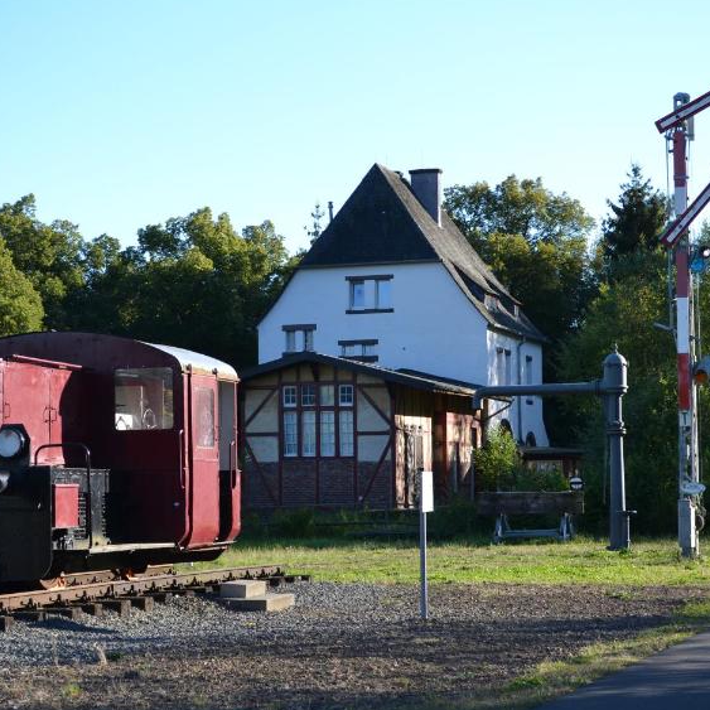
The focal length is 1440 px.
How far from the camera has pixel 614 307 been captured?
5353 cm

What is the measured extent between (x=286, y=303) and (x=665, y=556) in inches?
1306

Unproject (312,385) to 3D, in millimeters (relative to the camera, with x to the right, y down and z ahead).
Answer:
(-1368, 965, 45780)

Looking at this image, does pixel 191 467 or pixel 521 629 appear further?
pixel 191 467

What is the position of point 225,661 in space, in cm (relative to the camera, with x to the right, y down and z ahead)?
(-108, 255, 1197)

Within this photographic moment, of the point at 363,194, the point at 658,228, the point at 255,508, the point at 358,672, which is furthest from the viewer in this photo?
the point at 658,228

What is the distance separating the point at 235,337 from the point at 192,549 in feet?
160

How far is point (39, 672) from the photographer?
11336 mm

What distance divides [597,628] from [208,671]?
486cm

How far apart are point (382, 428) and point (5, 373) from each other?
28855 mm

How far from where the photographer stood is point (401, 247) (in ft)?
184

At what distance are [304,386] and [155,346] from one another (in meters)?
26.9

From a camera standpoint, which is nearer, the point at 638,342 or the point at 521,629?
the point at 521,629

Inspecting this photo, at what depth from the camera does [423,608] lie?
15483mm

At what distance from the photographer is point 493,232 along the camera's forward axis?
7850cm

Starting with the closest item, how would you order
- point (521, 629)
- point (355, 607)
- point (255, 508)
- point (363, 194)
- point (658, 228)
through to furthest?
point (521, 629)
point (355, 607)
point (255, 508)
point (363, 194)
point (658, 228)

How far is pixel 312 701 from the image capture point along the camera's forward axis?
9821 millimetres

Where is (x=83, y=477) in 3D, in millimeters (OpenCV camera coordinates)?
(-3211, 1449, 16993)

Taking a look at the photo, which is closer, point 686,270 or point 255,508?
point 686,270

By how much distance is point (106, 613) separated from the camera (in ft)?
51.7

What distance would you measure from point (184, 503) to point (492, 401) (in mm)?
39008

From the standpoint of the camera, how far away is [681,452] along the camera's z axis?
25389 millimetres

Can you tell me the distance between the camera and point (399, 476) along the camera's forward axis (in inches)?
1828
